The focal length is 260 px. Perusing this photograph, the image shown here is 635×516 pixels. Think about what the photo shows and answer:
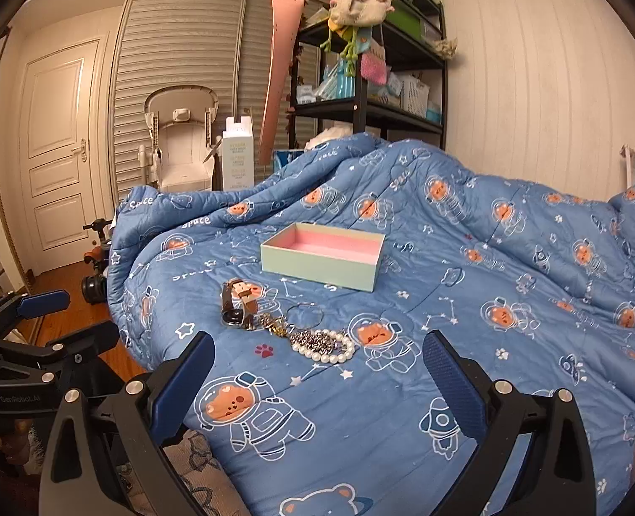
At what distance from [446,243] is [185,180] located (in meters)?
1.381

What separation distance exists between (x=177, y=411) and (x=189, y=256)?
17.56 inches

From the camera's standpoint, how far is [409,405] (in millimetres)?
210

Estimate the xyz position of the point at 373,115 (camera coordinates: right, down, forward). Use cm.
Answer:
(25.4, -64.0, 102.0)

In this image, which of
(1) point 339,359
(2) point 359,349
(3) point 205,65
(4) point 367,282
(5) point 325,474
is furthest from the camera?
(3) point 205,65

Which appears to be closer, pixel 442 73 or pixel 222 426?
pixel 222 426

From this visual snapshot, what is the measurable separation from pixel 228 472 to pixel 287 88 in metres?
1.486

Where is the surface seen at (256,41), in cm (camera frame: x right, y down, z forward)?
(-46.0, -162.9, 139.5)

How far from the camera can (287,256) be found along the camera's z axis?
0.427 m

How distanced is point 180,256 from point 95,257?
1408mm

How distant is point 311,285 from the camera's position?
16.50 inches

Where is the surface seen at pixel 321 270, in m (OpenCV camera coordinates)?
(0.006, 0.021, 0.416)

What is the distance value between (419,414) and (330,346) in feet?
0.430

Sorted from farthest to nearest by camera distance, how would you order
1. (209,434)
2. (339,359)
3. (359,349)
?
(359,349), (339,359), (209,434)

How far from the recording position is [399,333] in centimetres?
31.9

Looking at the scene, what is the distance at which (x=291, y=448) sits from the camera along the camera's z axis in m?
0.167

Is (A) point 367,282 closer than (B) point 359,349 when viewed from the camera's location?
No

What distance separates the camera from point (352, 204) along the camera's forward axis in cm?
64.5

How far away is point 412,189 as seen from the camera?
0.627 metres

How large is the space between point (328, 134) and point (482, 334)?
3.185ft

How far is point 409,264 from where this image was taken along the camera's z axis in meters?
0.504

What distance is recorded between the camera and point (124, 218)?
48.5 centimetres

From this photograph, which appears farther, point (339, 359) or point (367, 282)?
point (367, 282)
